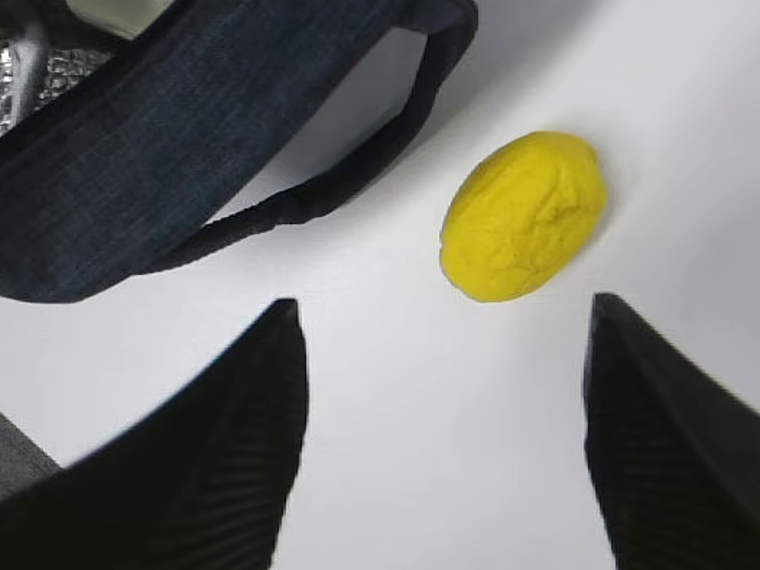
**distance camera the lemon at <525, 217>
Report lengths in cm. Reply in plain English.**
Relative to the camera, the lemon at <525, 217> sits at a depth of 23.3 centimetres.

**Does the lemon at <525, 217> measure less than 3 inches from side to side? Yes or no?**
Yes.

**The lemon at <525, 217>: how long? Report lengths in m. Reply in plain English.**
Physically, the lemon at <525, 217> is about 0.070 metres in length.

